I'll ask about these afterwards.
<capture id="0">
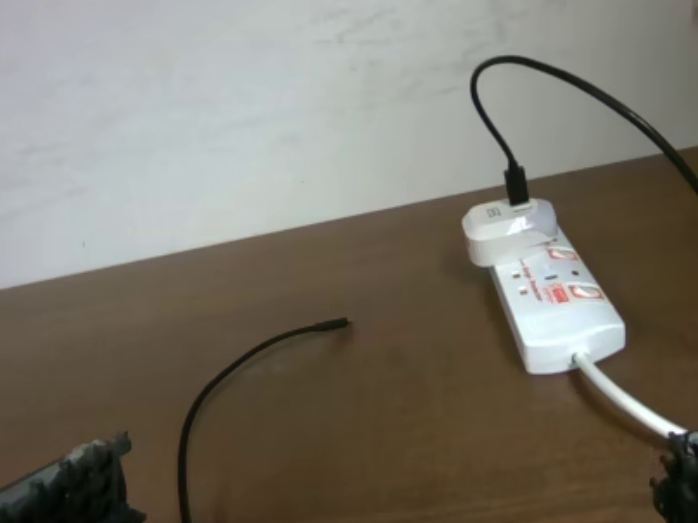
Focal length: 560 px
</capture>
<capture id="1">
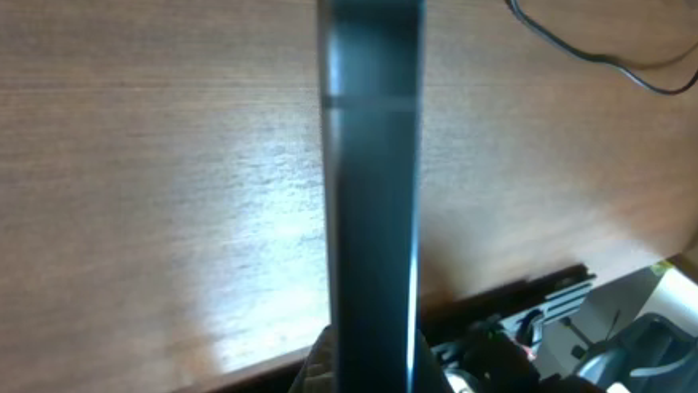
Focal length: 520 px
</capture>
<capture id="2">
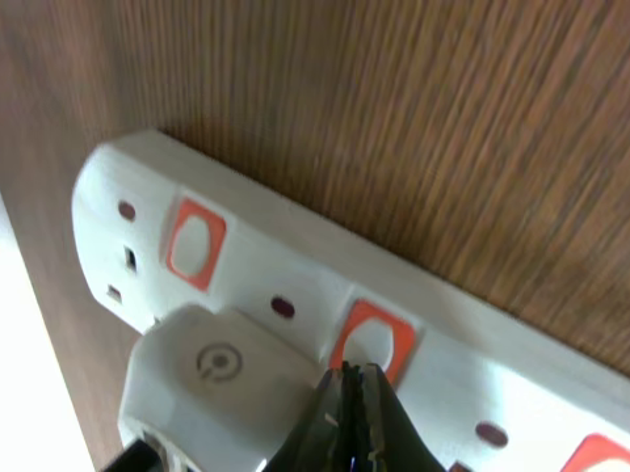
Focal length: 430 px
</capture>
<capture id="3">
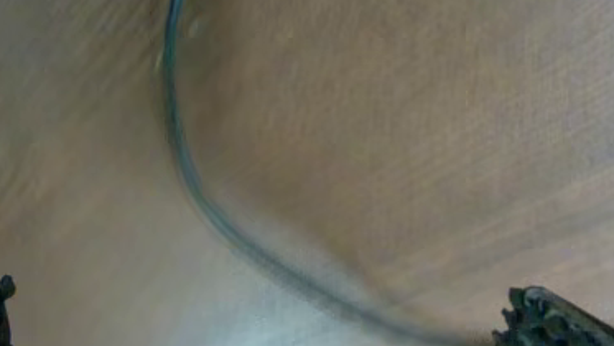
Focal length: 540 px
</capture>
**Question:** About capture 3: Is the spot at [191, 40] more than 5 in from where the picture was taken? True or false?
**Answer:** true

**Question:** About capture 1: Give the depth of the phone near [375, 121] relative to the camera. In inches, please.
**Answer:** 2.0

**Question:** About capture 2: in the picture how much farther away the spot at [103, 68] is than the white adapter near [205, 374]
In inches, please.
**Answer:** 2.0

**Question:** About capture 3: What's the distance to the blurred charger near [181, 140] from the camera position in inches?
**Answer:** 10.2

